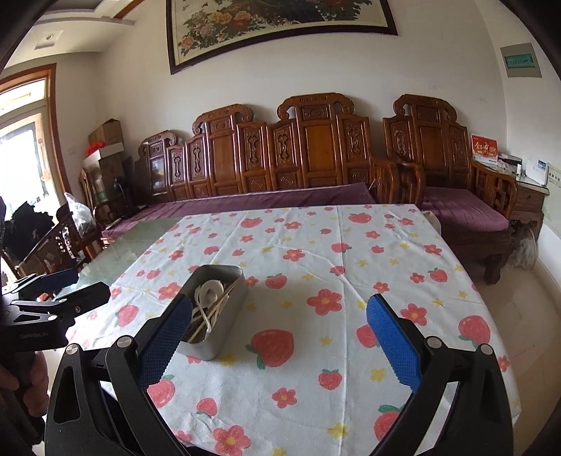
Of the pair the spot at pixel x=204, y=82 and the spot at pixel x=404, y=88, the one farther out is the spot at pixel x=204, y=82.
Straight-line distance, the spot at pixel x=204, y=82 to the spot at pixel x=132, y=293: 1.61 m.
Looking at the spot at pixel x=347, y=269 and the spot at pixel x=156, y=180, the one further back is the spot at pixel x=156, y=180.
